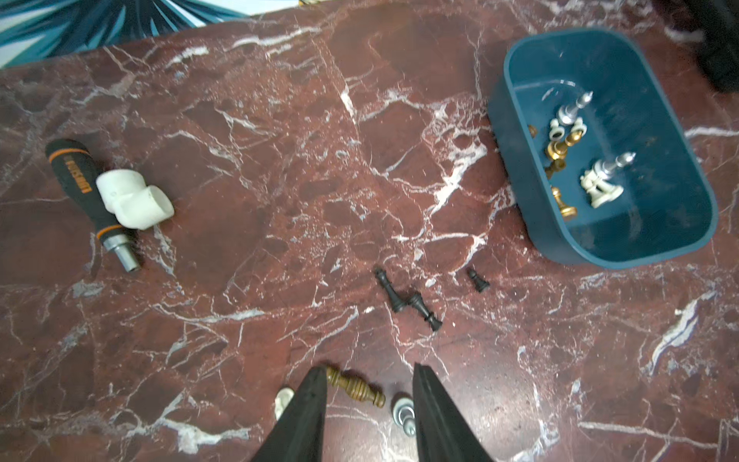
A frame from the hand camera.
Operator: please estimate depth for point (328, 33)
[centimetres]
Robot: Around 35.7 cm.
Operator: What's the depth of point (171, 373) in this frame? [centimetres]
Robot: Around 25.7 cm.
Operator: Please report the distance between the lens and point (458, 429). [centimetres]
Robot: Around 6.4 cm.
